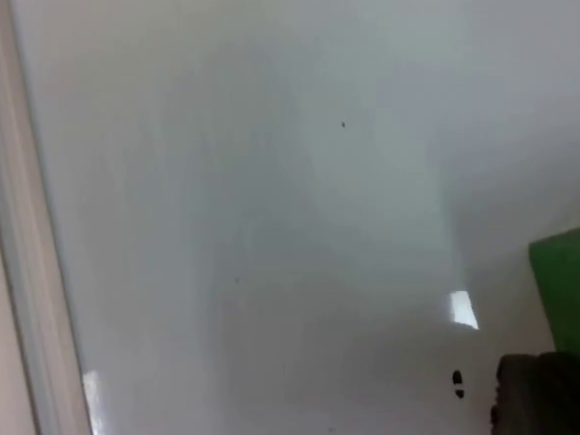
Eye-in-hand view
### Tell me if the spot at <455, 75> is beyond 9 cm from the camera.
yes

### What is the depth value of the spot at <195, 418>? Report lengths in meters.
0.13 m

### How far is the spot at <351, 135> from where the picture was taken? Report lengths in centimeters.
13 cm

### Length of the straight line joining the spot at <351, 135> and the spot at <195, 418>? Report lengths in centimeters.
7 cm

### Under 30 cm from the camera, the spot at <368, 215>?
yes

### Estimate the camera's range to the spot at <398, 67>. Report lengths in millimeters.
135 mm

